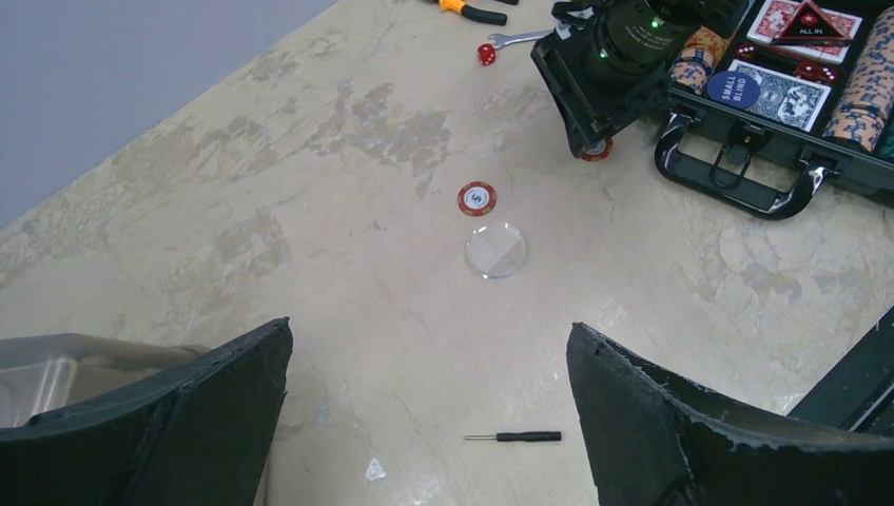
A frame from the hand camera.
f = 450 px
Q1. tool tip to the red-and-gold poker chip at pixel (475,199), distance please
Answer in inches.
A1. 13.1 in.

